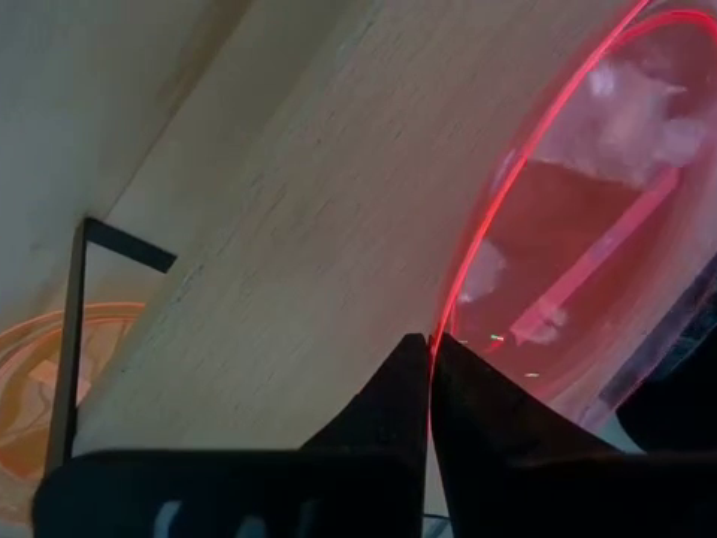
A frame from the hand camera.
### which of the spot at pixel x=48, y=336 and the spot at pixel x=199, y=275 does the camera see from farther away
The spot at pixel x=48, y=336

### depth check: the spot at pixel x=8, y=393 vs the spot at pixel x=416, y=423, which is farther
The spot at pixel x=8, y=393

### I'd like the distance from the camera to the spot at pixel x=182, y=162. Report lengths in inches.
9.5 inches

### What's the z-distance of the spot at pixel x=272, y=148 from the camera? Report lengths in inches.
4.1 inches

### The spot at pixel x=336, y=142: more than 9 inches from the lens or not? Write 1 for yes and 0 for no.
0

